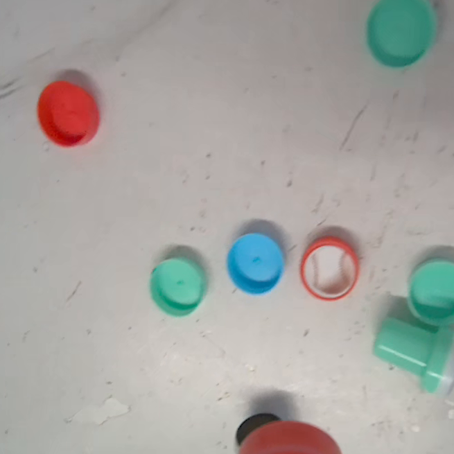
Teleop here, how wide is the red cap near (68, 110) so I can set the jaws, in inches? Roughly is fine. 1 in
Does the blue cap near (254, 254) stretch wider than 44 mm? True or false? False
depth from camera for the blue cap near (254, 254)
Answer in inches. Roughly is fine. 8 in
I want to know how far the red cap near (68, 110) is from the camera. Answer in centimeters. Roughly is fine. 21 cm
